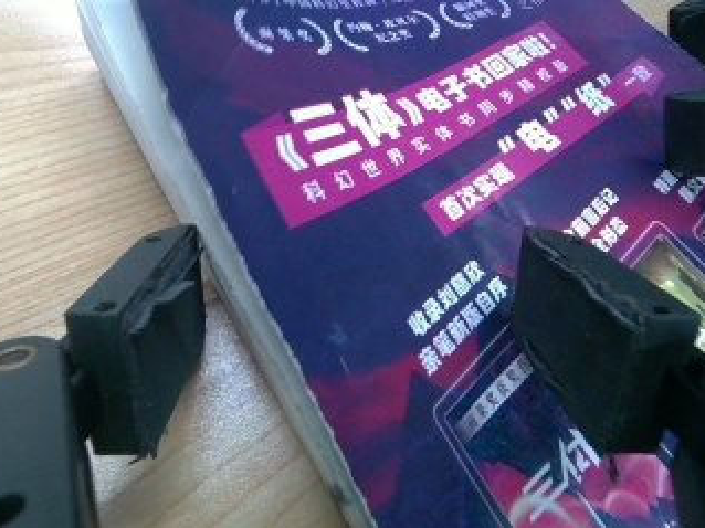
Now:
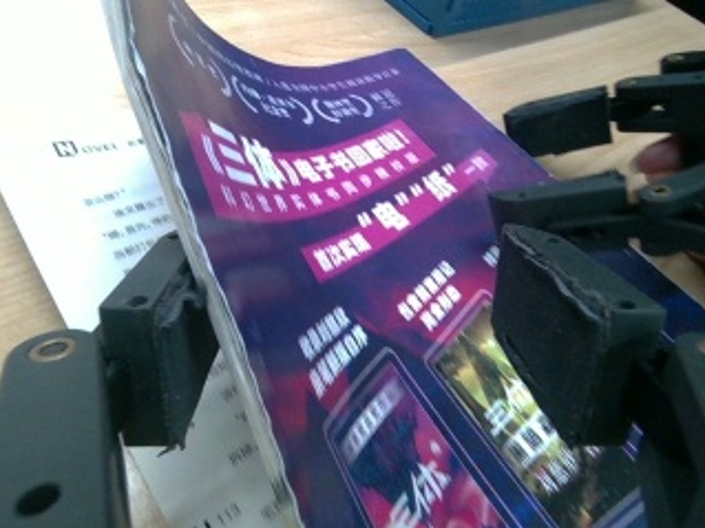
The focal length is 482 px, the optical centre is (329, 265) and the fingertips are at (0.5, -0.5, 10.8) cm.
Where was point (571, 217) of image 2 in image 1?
out of view
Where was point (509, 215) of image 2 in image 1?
[697, 121]
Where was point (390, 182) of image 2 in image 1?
[535, 94]
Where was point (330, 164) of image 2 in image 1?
[462, 83]
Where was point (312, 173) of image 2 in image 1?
[440, 101]
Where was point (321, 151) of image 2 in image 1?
[451, 70]
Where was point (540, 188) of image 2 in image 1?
out of view
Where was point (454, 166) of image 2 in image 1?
[610, 77]
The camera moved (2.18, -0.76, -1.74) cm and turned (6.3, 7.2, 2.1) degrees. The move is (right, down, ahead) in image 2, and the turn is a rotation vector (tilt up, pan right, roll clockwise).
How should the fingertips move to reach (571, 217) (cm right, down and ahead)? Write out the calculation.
Match in image 1: out of view, so can't triangulate
Depth ≈ 14.9 cm
Right of the camera = (x - centre x) × depth / focal length = (571 - 329) × 14.9 / 482 = 7.5 cm
Down from the camera = (y - centre y) × depth / focal length = (217 - 265) × 14.9 / 482 = -1.5 cm
From the fingertips = (right, down, depth) - fingertips = (7.5, -1.5, 14.9) - (0.5, -0.5, 10.8) = (7.0, -1.0, 4.1) cm
Is that point where the fingertips would close? no
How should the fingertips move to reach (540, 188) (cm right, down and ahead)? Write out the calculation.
Match in image 1: out of view, so can't triangulate
Depth ≈ 15.1 cm
Right of the camera = (x - centre x) × depth / focal length = (540 - 329) × 15.1 / 482 = 6.6 cm
Down from the camera = (y - centre y) × depth / focal length = (188 - 265) × 15.1 / 482 = -2.4 cm
From the fingertips = (right, down, depth) - fingertips = (6.6, -2.4, 15.1) - (0.5, -0.5, 10.8) = (6.1, -1.9, 4.3) cm
Is that point where the fingertips would close? no
